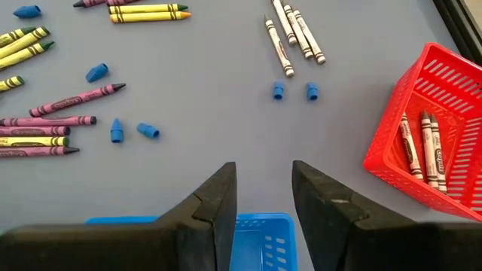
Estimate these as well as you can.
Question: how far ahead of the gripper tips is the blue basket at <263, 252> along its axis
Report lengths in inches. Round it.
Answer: 3 in

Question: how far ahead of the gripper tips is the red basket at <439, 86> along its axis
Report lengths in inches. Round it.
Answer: 7 in

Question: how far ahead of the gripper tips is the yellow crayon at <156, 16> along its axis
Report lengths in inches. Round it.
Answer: 9 in

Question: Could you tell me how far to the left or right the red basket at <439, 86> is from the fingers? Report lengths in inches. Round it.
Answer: 8 in right

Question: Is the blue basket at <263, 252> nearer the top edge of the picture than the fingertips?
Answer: no

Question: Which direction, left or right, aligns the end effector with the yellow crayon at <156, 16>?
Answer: left

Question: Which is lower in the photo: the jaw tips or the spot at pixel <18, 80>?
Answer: the jaw tips

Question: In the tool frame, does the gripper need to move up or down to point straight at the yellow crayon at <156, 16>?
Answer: up

